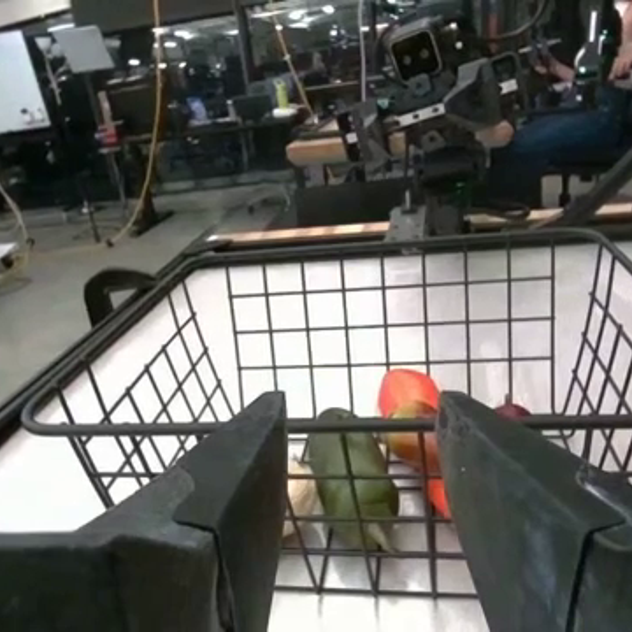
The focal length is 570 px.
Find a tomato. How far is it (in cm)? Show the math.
Position in the image: (406, 385)
Edge pixels: (380, 394), (435, 386)
Apparent size = √((435 − 380)² + (394 − 386)²) = 56 px
True size ≈ 3.9 cm
Depth = focal length × true size ÷ apparent size = 570 × 3.9 ÷ 56 = 39.7 cm
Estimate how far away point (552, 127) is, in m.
2.079
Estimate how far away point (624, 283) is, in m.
0.570
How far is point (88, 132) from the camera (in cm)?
454.6
